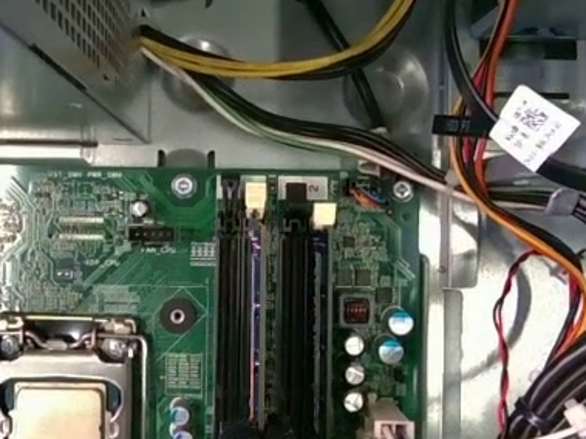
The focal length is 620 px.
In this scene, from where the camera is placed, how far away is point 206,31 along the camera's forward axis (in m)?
0.213

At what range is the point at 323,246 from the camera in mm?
187

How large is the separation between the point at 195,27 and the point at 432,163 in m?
0.095

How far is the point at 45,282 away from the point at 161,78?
0.080 metres

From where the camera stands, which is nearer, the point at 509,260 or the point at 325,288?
the point at 325,288

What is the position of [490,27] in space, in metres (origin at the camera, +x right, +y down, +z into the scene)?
(0.063, -0.062, 0.203)

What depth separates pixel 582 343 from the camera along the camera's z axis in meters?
0.157

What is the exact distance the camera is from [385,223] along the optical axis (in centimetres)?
20.9

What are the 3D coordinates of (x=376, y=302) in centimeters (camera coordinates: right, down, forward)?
(2.7, 2.7, 20.6)

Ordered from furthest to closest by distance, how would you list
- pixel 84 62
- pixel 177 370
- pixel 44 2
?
pixel 177 370 → pixel 84 62 → pixel 44 2

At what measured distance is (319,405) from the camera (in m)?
0.196

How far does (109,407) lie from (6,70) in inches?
5.12

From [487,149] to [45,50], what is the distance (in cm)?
13.0

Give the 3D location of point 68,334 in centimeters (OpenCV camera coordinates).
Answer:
(-7.4, 3.8, 19.6)

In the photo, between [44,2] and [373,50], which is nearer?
[44,2]

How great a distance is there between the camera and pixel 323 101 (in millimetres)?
213

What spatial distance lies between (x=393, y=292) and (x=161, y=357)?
7.9cm

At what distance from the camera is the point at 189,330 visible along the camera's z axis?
0.202m

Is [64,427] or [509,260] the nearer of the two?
[64,427]

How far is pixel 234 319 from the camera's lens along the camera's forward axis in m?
0.192

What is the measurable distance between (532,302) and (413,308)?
5.1 centimetres

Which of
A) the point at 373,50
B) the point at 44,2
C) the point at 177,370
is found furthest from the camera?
the point at 177,370

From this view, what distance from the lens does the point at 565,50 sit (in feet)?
0.724
